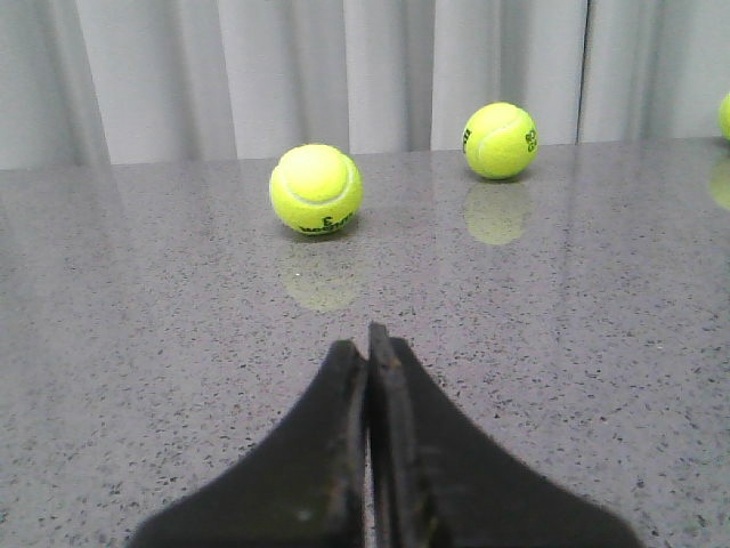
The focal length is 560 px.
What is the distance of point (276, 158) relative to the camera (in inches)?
25.24

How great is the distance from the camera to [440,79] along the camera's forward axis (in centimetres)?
60.9

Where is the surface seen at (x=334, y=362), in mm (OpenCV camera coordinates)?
(-6, 22, 107)

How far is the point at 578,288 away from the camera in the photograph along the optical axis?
0.32 meters

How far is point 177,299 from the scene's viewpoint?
340 mm

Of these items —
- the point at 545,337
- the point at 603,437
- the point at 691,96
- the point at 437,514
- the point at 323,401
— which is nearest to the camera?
the point at 437,514

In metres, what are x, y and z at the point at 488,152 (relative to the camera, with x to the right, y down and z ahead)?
(0.107, -0.084, 0.487)

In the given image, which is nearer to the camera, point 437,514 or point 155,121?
point 437,514

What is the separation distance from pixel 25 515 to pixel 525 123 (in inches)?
17.10

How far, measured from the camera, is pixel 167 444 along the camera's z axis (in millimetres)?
226

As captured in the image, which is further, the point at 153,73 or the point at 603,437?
the point at 153,73

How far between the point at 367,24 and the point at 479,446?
0.57m

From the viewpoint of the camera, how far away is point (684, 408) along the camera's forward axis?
0.741ft

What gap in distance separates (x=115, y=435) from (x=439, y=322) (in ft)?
0.53

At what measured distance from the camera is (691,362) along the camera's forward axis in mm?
252

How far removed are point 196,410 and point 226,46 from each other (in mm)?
466

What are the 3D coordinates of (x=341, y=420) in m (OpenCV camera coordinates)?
(-0.004, 0.026, 0.084)

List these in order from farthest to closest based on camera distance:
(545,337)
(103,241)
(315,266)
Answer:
(103,241), (315,266), (545,337)

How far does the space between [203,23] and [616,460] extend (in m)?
0.58

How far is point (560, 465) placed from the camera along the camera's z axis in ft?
0.67

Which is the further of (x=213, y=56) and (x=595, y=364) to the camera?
(x=213, y=56)

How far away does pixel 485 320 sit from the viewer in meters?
0.29

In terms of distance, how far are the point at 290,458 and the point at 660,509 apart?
16.4cm
